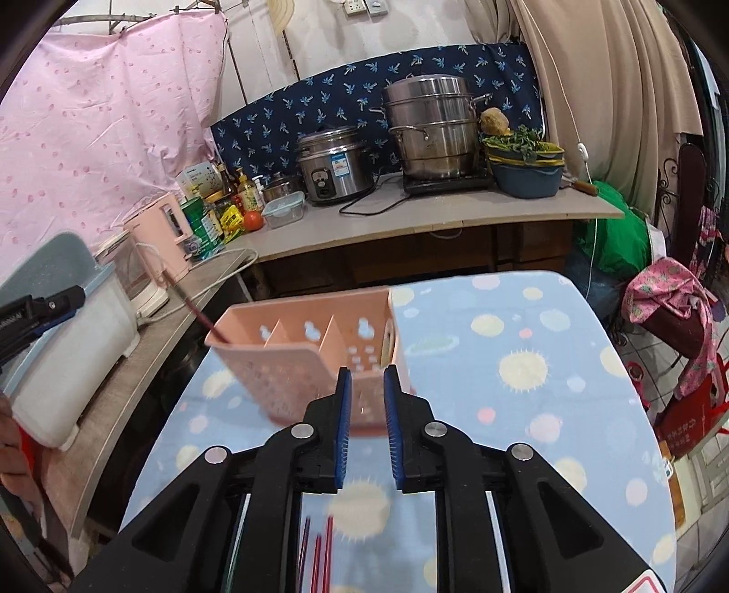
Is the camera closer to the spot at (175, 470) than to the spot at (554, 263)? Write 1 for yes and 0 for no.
1
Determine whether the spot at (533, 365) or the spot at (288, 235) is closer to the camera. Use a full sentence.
Of the spot at (533, 365) and the spot at (288, 235), the lower depth value goes to the spot at (533, 365).
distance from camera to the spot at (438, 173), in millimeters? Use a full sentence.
From the lens, the spot at (438, 173) is about 754 mm away.
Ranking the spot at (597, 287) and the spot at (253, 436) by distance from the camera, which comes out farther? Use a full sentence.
In this photo, of the spot at (597, 287) and the spot at (253, 436), the more distant one is the spot at (597, 287).
